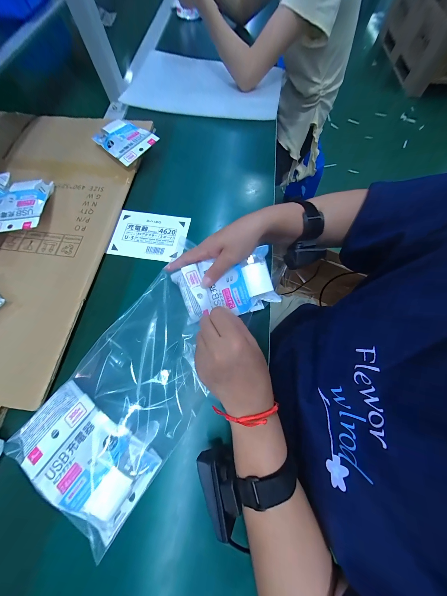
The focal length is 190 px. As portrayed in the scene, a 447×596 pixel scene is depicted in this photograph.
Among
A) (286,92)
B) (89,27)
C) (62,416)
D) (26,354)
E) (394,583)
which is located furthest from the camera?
(286,92)

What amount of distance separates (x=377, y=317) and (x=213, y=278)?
20.3cm

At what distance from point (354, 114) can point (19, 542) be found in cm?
241.3

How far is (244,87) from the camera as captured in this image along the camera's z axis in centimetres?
56.8

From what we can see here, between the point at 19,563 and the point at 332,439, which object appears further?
the point at 19,563

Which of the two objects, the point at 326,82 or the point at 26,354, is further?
the point at 326,82

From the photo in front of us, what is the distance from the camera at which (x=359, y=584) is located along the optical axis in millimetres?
143

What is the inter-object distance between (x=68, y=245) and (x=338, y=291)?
37.09 inches

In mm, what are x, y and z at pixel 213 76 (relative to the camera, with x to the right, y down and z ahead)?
(-30, -635, 544)

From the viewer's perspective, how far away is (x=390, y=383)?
171 mm

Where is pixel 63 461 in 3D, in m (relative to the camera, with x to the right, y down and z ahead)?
(-0.190, 0.194, 0.226)

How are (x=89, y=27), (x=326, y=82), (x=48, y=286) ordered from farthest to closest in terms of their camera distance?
(x=326, y=82)
(x=89, y=27)
(x=48, y=286)

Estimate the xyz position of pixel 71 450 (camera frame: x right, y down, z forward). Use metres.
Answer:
(-0.183, 0.183, 0.229)

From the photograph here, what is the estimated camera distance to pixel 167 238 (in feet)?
1.226

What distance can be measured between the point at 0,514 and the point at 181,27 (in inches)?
61.28

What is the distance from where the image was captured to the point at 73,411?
24.3 cm

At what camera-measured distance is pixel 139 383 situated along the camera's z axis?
269mm

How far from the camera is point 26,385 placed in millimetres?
277

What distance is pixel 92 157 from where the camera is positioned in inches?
17.05

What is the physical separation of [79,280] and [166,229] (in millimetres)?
185

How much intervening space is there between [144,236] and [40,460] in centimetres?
35.5

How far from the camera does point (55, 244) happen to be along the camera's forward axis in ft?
1.156

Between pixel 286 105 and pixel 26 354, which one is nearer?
pixel 26 354
